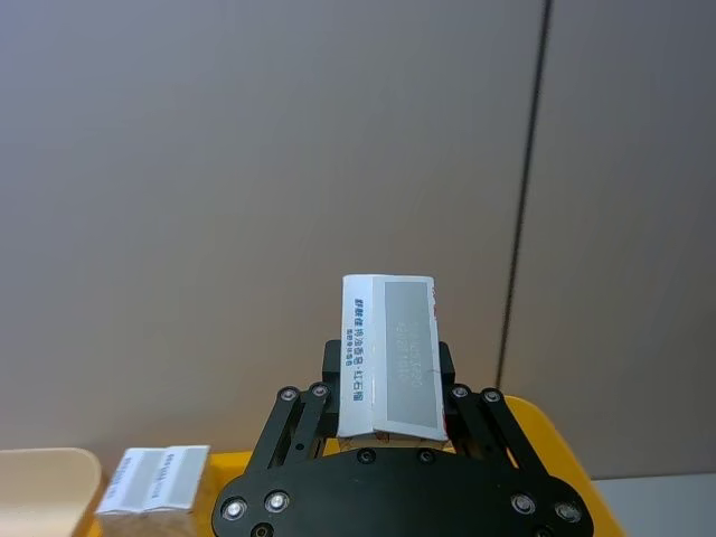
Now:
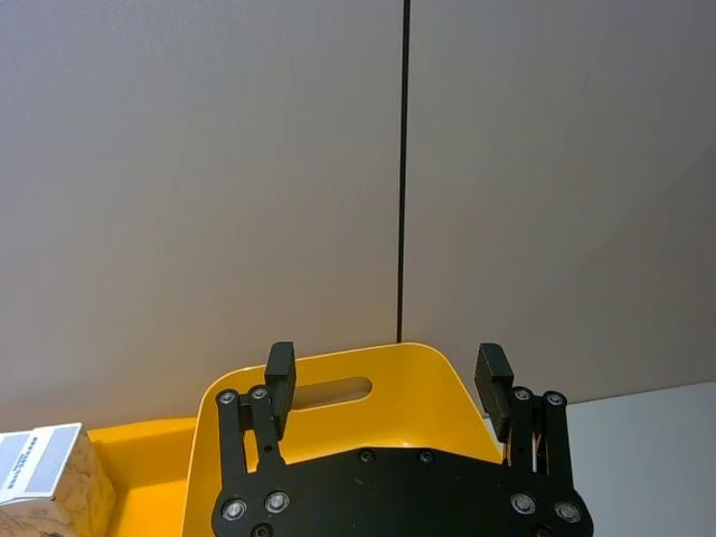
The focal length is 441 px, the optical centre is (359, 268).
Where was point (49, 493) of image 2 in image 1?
[187, 506]
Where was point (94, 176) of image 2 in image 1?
[256, 230]
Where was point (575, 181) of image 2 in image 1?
[681, 252]
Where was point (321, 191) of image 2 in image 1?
[444, 251]
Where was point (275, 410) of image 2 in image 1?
on the gripper
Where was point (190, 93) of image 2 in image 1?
[346, 166]
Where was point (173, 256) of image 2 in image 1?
[307, 301]
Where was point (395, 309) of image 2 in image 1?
[497, 362]
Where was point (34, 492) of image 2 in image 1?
[175, 504]
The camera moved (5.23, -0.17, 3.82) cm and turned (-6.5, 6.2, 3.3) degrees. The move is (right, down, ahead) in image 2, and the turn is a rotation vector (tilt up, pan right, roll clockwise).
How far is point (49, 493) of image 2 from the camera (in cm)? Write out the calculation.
Match in image 1: (187, 506)
Lens distortion: small
Corrected for the turn = (187, 506) rotated by (6.5, -6.2, -3.3) degrees = (154, 465)
Parallax in x = 154 - 49 = 105 px
Pixels from centre = 154 - 359 = -205 px
Depth = (focal length × move right - pixels from centre × move ahead) / parallax = (441 × 5.23 - (-205) × 3.82) / 105 = (2306.43 - (-783.1)) / 105 = 3089.53 / 105 = 29.4 cm
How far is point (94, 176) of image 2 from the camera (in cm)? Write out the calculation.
Match in image 1: (256, 230)
Lens distortion: small
Corrected for the turn = (256, 230) rotated by (6.5, -6.2, -3.3) degrees = (198, 185)
Parallax in x = 198 - 94 = 104 px
Pixels from centre = 198 - 359 = -161 px
Depth = (focal length × move right - pixels from centre × move ahead) / parallax = (441 × 5.23 - (-161) × 3.82) / 104 = (2306.43 - (-615.02)) / 104 = 2921.45 / 104 = 28.1 cm
